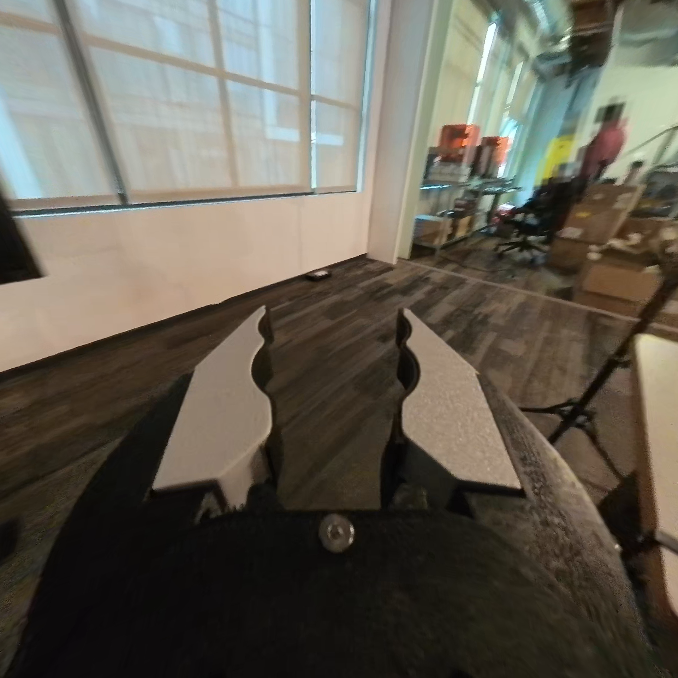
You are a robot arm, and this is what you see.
**How far from the camera would you say point x=552, y=2 is?
a. 7.39 metres b. 3.40 metres**
b

**Which has the lower depth value, point x=272, y=378 or point x=632, y=181?
a. point x=272, y=378 b. point x=632, y=181**
a

**Calculate the distance from point x=95, y=312 to point x=27, y=441.
a. 0.74 metres b. 0.45 metres**
a

